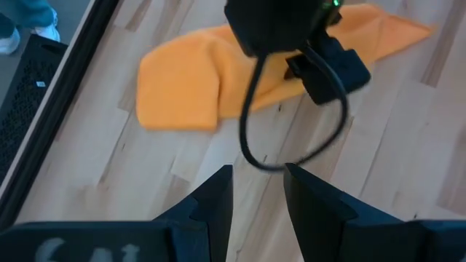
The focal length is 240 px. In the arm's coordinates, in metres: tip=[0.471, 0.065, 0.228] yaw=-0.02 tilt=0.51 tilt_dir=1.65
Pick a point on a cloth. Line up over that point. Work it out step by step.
Cloth: at (196, 70)
Spot straight below the gripper: (252, 171)
Error right in the picture ≈ -0.077 m
Error up in the picture ≈ 0.145 m
Picture right, in the arm's axes = (cos(yaw), sin(yaw)) = (cos(-0.02), sin(-0.02)) = (1.000, -0.020)
Picture up, in the arm's axes = (-sin(yaw), cos(yaw)) = (0.020, 1.000)
Move = error right * picture right + error up * picture up = -0.077 * (1.000, -0.020) + 0.145 * (0.020, 1.000) = (-0.074, 0.147) m
New position = tip + move = (0.471, 0.065) + (-0.074, 0.147) = (0.397, 0.212) m
Length of the move = sqrt((-0.074)^2 + 0.147^2) = 0.165 m
Lined up already (within 0.02 m)? 0.165 >= 0.02, so no
